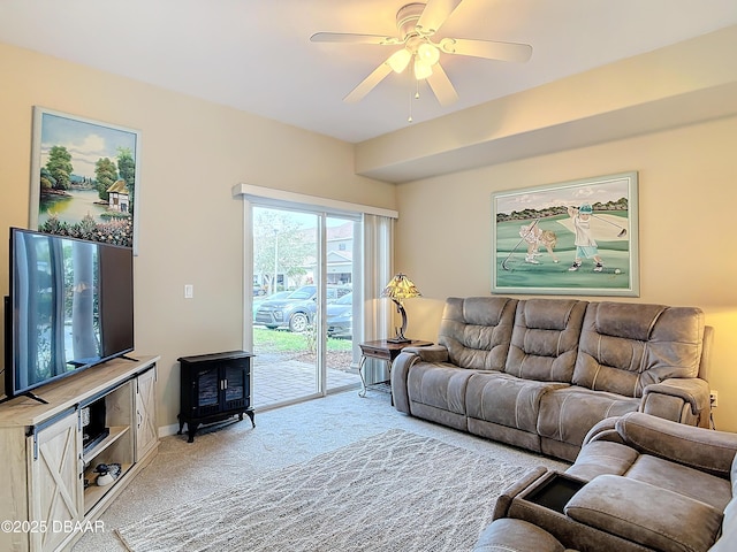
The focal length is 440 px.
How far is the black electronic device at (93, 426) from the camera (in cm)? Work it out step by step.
Opposite edges: (104, 397), (84, 454)
Physical span ≈ 37.3 cm
Span in the image = √((104 − 84)² + (454 − 397)²) = 60 px
Depth = focal length × physical span / span in the image = 440 × 37.3 / 60 = 273.5 cm
